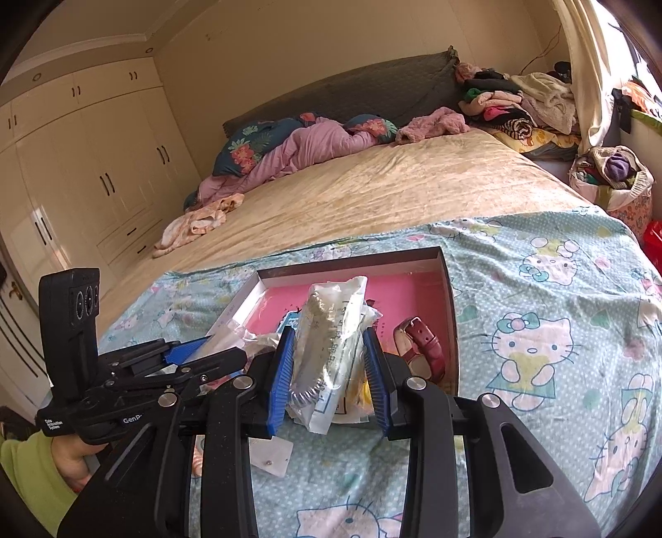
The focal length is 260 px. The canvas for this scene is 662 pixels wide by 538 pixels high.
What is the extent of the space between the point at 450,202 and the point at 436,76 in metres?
1.605

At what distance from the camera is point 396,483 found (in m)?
0.140

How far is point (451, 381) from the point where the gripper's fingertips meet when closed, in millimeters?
128

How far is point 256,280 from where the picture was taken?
0.421 metres

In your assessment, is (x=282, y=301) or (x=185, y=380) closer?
(x=185, y=380)

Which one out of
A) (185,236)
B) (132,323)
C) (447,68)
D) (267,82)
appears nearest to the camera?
(132,323)

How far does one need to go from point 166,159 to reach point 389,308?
9.470 ft

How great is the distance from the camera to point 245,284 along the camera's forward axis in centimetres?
39.7

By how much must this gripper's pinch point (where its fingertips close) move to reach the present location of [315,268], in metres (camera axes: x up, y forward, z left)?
(0.041, 0.258, 0.022)

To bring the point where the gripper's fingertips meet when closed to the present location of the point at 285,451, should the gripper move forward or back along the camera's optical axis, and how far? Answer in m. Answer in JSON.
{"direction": "forward", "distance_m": 0.056}

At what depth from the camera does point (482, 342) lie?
211 mm

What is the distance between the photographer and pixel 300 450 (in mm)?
192

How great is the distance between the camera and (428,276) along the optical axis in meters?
0.321

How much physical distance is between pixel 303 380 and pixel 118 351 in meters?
0.197

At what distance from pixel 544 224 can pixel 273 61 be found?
243.2 cm

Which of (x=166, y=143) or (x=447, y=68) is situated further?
(x=166, y=143)

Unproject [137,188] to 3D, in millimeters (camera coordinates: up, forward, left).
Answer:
(815, 1854, 1861)

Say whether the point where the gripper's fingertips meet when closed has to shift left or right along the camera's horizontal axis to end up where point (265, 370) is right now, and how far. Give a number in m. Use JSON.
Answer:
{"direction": "left", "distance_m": 0.025}

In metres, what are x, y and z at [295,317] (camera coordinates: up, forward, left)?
(-0.063, 0.345, 0.046)

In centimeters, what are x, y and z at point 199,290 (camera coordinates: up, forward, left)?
(-4.2, 53.0, 29.8)

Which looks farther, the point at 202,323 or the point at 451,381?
the point at 202,323

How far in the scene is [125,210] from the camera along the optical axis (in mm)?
1749

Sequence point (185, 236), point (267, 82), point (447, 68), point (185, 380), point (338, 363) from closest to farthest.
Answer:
point (338, 363) < point (185, 380) < point (185, 236) < point (447, 68) < point (267, 82)

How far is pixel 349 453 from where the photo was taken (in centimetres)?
17.9

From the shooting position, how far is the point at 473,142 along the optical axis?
0.865 m

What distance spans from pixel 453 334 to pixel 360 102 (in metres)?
1.923

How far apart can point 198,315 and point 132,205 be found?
224.9 centimetres
